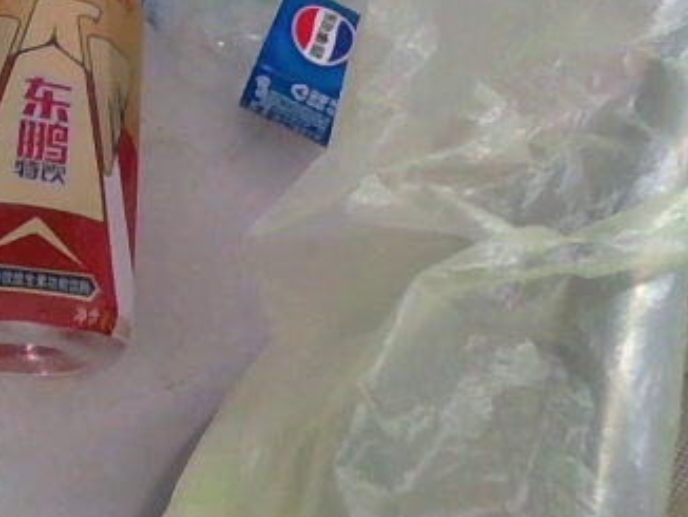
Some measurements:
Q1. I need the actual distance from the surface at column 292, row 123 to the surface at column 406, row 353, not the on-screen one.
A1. 0.291 meters

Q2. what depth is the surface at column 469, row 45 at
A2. 0.094 meters

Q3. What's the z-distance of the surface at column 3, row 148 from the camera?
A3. 0.265 meters

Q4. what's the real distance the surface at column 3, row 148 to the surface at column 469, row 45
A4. 0.208 meters

